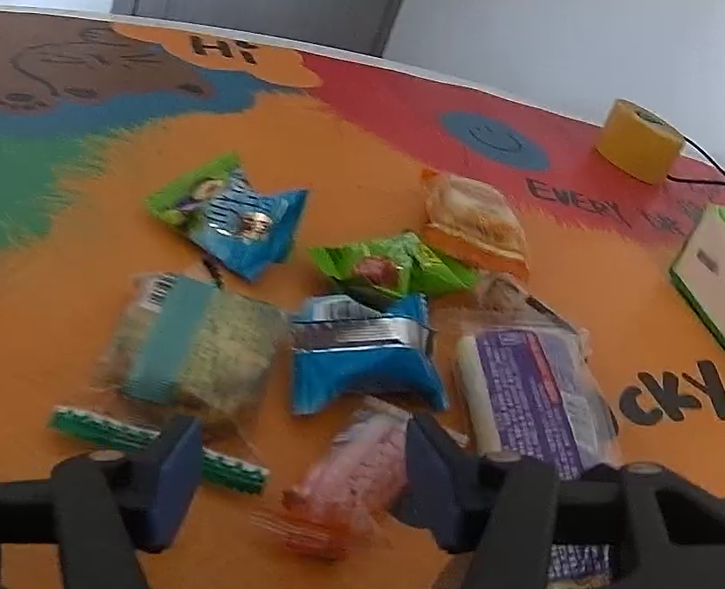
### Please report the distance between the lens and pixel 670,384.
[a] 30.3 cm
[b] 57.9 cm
[a]

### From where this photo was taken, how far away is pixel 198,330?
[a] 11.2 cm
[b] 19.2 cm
[b]

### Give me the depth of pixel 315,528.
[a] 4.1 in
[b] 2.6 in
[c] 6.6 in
[c]

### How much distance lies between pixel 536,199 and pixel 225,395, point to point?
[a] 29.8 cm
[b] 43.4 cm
[a]

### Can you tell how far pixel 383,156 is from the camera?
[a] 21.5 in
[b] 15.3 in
[b]

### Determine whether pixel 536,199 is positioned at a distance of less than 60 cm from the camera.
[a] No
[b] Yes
[b]

